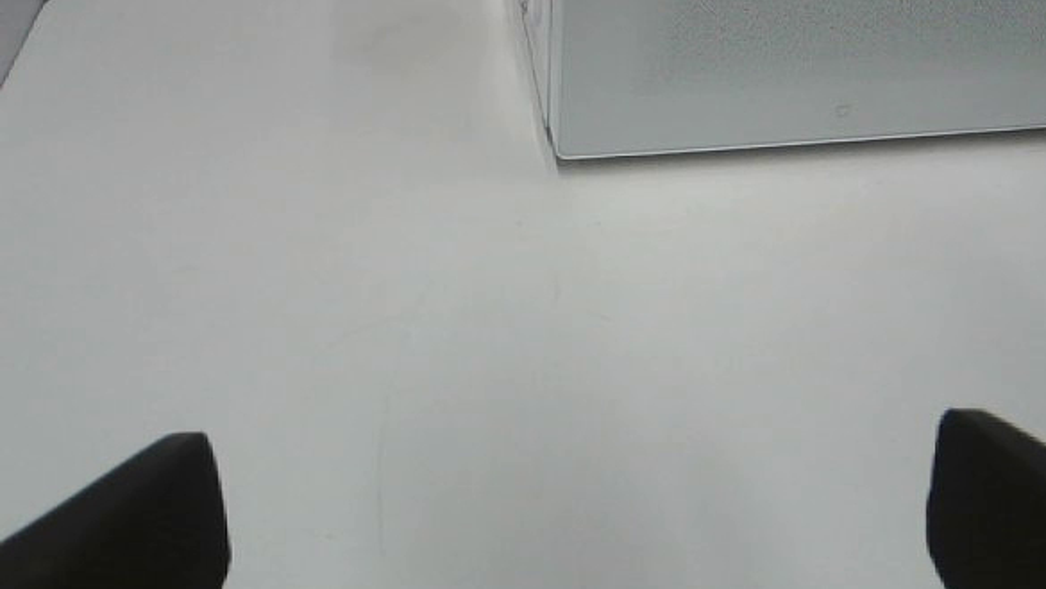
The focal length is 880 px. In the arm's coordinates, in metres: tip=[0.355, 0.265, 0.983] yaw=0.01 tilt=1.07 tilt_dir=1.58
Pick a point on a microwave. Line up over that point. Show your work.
Microwave: pixel (717, 2)
Where the gripper would land: below the picture
Error right in the picture ≈ 0.067 m
Error up in the picture ≈ 0.266 m
Picture right, in the arm's axes = (cos(yaw), sin(yaw)) = (cos(0.01), sin(0.01)) = (1.000, 0.010)
Picture up, in the arm's axes = (-sin(yaw), cos(yaw)) = (-0.010, 1.000)
Move = error right · picture right + error up · picture up = 0.067 · (1.000, 0.010) + 0.266 · (-0.010, 1.000) = (0.064, 0.267) m
New position = tip + move = (0.355, 0.265) + (0.064, 0.267) = (0.419, 0.532) m
Distance to move = √(0.064² + 0.267²) = 0.275 m
Lined up before the move (within 0.02 m)? 0.275 ≥ 0.02, so no
